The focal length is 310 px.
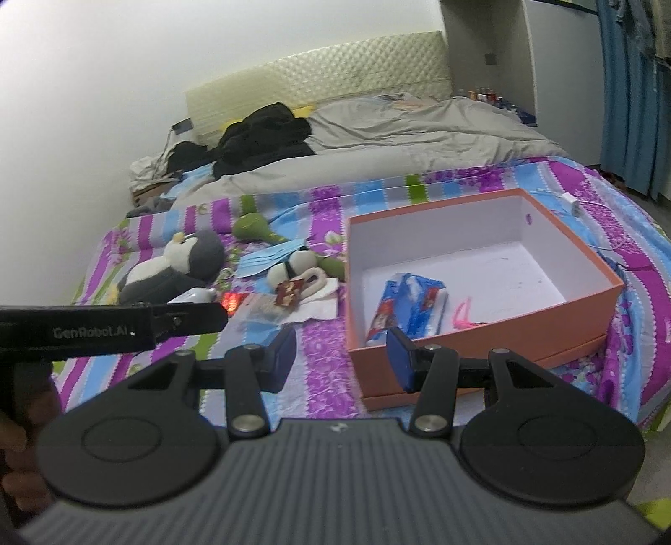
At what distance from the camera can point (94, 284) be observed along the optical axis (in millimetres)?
850

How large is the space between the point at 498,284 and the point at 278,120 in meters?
1.12

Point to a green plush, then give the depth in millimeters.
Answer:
(256, 229), 806 millimeters

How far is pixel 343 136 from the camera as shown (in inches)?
46.24

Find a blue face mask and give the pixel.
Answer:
[264,260]

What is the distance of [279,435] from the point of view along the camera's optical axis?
5.8cm

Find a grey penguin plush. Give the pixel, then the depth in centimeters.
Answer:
(185,260), 65.2 centimeters

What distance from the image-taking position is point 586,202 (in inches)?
22.94

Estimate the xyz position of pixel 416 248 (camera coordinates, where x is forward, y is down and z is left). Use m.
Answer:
(0.587, -0.025, -0.146)

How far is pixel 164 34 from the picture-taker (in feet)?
5.20

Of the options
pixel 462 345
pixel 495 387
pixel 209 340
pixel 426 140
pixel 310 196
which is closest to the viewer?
pixel 495 387

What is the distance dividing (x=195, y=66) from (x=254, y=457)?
248.5 centimetres

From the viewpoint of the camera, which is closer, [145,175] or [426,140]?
[426,140]

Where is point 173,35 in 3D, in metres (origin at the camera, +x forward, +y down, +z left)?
(1.608, -1.676, 1.241)

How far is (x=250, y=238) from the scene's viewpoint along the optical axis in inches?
31.95

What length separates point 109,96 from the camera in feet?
4.81

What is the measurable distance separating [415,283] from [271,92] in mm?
1927

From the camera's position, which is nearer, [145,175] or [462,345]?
[462,345]

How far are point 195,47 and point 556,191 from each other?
235.8 cm

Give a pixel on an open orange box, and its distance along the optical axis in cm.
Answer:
(587, 268), 33.2 cm

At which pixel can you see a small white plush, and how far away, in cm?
(294, 266), 59.9 cm

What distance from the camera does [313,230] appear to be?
30.41 inches

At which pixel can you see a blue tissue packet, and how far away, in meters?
(409,306), 0.441 meters
